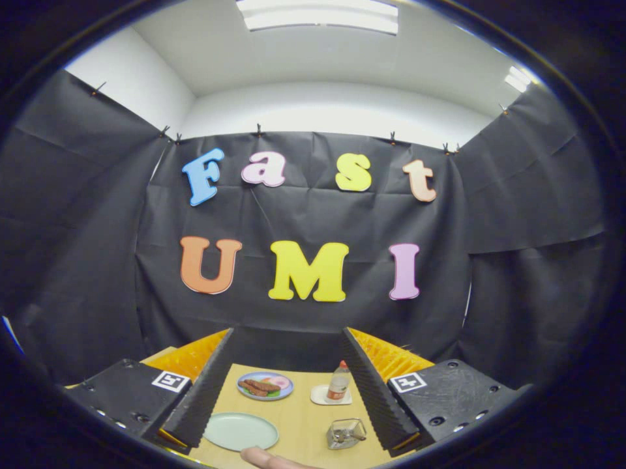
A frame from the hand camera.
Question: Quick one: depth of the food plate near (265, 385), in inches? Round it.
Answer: It's roughly 21 in from the lens.

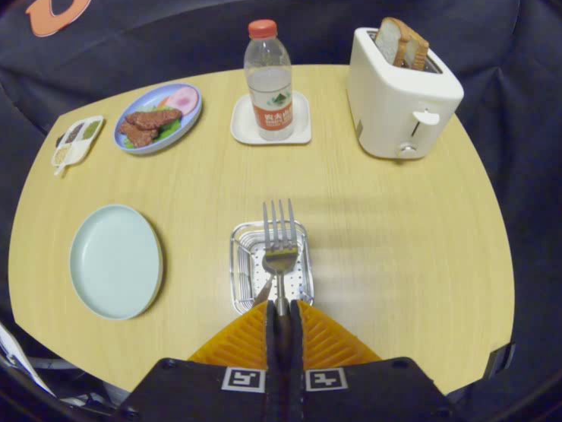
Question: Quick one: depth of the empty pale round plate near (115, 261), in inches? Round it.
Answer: It's roughly 12 in from the lens.

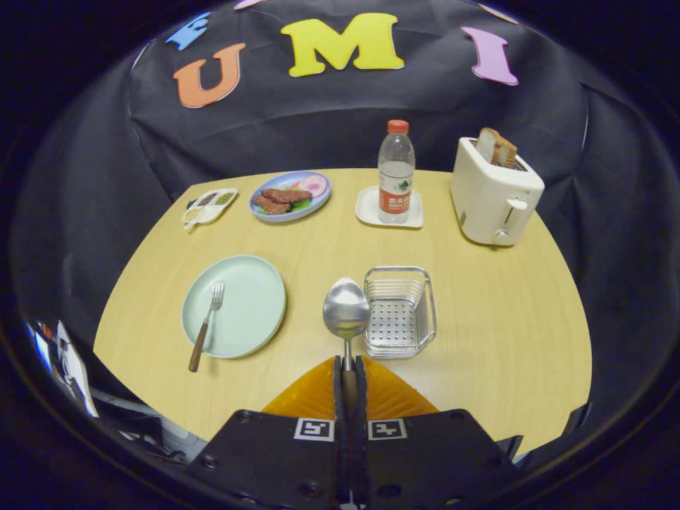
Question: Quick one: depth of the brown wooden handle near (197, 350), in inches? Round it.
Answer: It's roughly 10 in from the lens.

